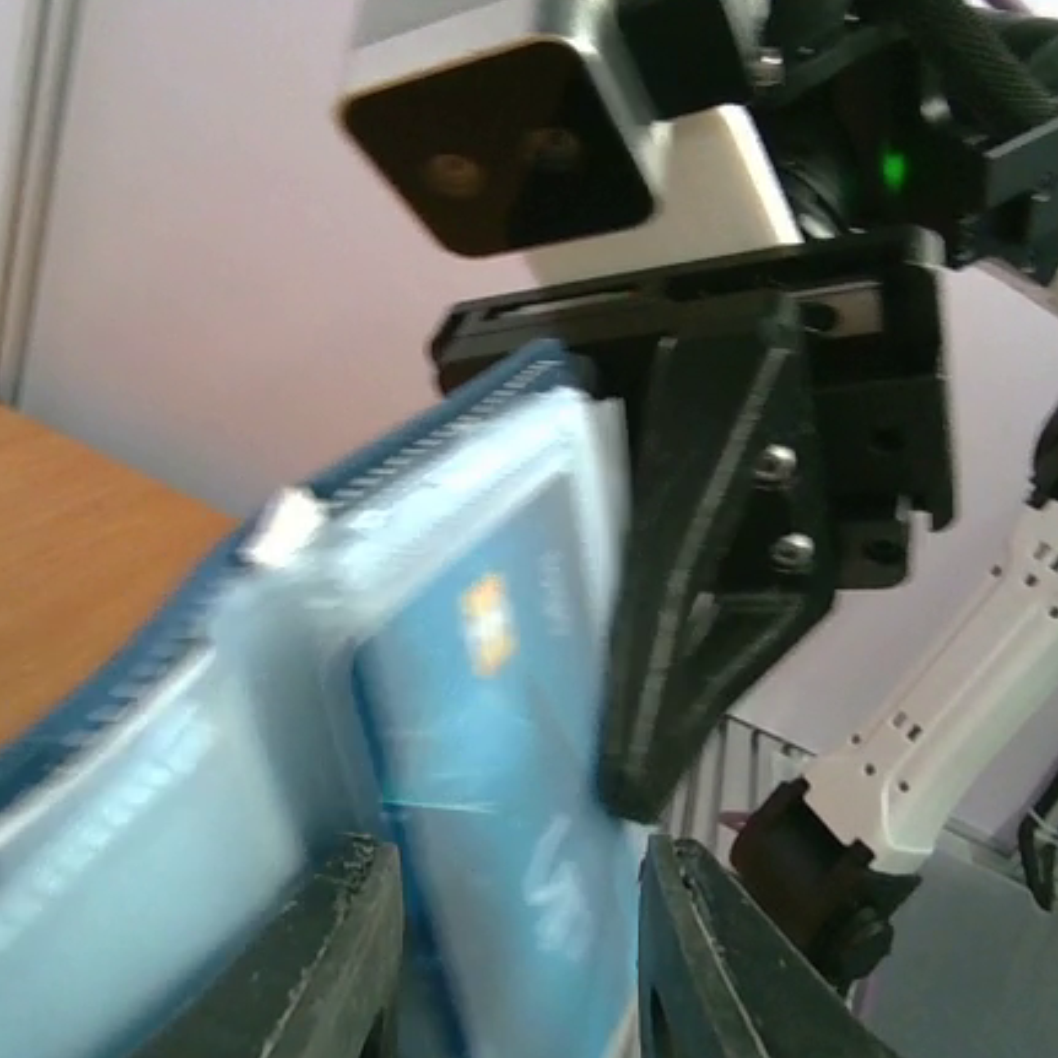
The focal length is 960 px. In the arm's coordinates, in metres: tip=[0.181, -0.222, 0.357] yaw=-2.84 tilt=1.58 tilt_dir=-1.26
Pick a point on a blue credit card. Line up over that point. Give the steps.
Blue credit card: at (479, 681)
Spot straight below the gripper: (465, 1002)
Error right in the image ~ -0.009 m
Error up in the image ~ 0.018 m
Image right, in the arm's axes = (cos(yaw), sin(yaw)) = (cos(-2.84), sin(-2.84)) = (-0.955, -0.297)
Image up, in the arm's axes = (-sin(yaw), cos(yaw)) = (0.297, -0.955)
Move = error right * image right + error up * image up = -0.009 * (-0.955, -0.297) + 0.018 * (0.297, -0.955) = (0.014, -0.015) m
New position = tip + move = (0.181, -0.222) + (0.014, -0.015) = (0.195, -0.237) m
Distance to move = sqrt(0.014**2 + (-0.015)**2) = 0.021 m
Lined up already (within 0.02 m)? 0.021 >= 0.02, so no
